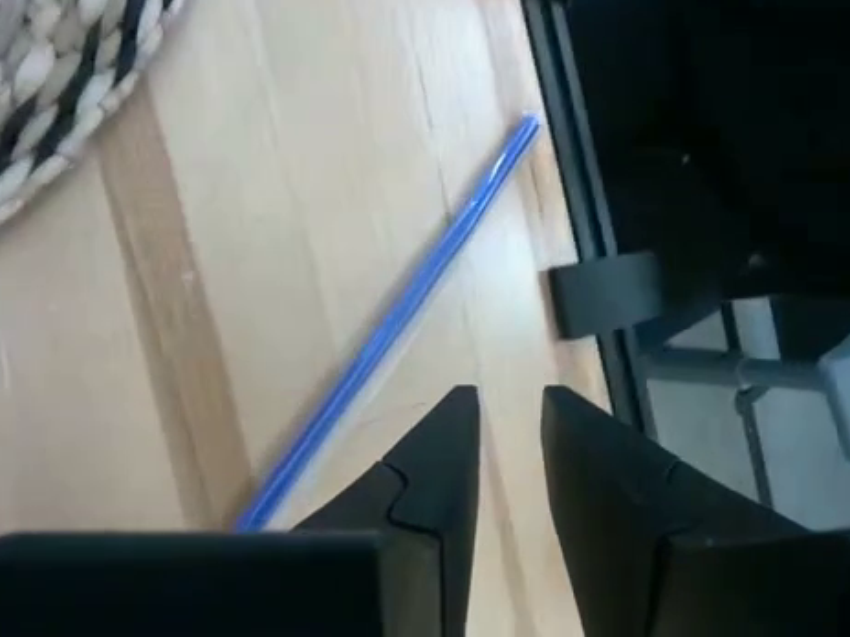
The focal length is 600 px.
**Suppose someone rolled the clamp at <605, 293> directly at the blue straw at <402, 326>. Would it head toward the right or left of the photo?**
left

**If x runs from the photo's left edge rightward, is the blue straw at <402, 326>'s x minus the clamp at <605, 293>'s x negative?**
yes

